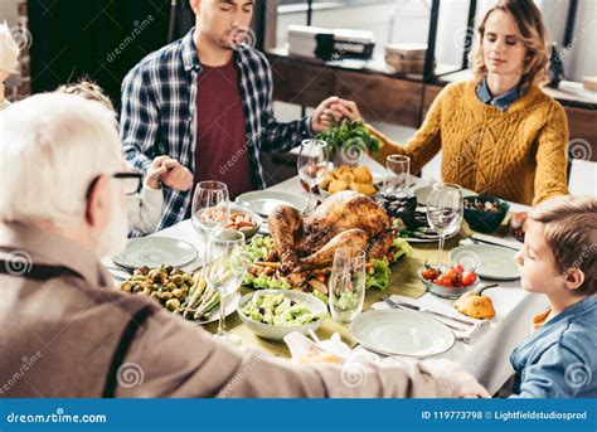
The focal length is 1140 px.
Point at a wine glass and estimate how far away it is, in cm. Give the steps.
Pixel: (226, 271)
Edges: (224, 339), (227, 229)
Size in the image = √((227 - 224)² + (339 - 229)²) = 110 px
Physical size ≈ 22.6 cm
Depth = focal length × physical size / size in the image = 1140 × 22.6 / 110 = 234.2 cm
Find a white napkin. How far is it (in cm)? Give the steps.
Pixel: (442, 310)
Edges: (373, 304), (480, 329)
Size in the image = √((480 - 373)² + (329 - 304)²) = 110 px
Physical size ≈ 25.1 cm
Depth = focal length × physical size / size in the image = 1140 × 25.1 / 110 = 260.1 cm
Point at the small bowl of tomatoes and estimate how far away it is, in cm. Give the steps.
Pixel: (449, 280)
Edges: (418, 276), (479, 281)
Size in the image = √((479 - 418)² + (281 - 276)²) = 61 px
Physical size ≈ 14.2 cm
Depth = focal length × physical size / size in the image = 1140 × 14.2 / 61 = 265.4 cm
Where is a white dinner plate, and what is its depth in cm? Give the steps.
Pixel: (402, 333)
Edges: (350, 326), (454, 340)
Size in the image = √((454 - 350)² + (340 - 326)²) = 105 px
Physical size ≈ 22.5 cm
Depth = focal length × physical size / size in the image = 1140 × 22.5 / 105 = 244.3 cm
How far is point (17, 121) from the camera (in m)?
1.886
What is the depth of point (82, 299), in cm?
187.8
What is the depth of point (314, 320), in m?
2.453
